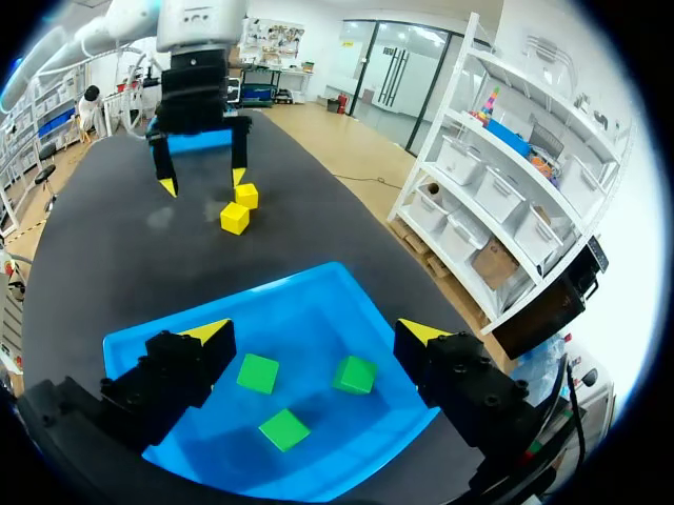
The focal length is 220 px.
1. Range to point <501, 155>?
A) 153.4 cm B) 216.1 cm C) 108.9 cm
C) 108.9 cm
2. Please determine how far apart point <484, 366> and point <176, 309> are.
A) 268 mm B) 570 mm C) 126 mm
A) 268 mm
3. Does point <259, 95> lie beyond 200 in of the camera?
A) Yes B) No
B) No
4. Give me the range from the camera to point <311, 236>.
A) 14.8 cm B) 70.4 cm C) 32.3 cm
C) 32.3 cm
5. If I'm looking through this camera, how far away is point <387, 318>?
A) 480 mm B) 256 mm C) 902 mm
B) 256 mm
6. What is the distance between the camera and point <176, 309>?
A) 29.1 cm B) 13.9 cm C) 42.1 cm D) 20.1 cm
D) 20.1 cm
